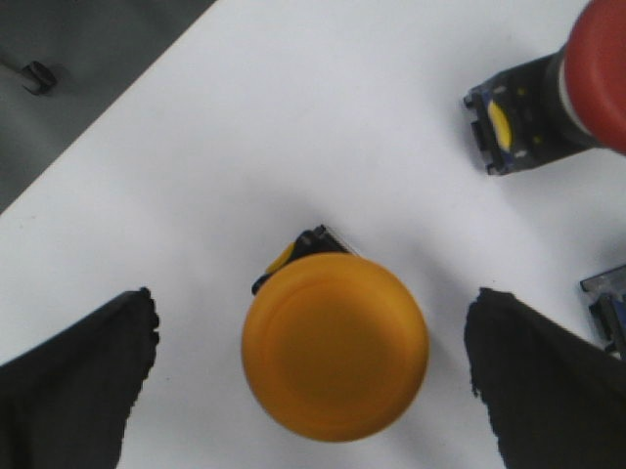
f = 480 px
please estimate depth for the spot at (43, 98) 939 millimetres
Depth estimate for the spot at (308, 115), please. 171 millimetres
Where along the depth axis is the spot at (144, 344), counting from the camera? 103 millimetres
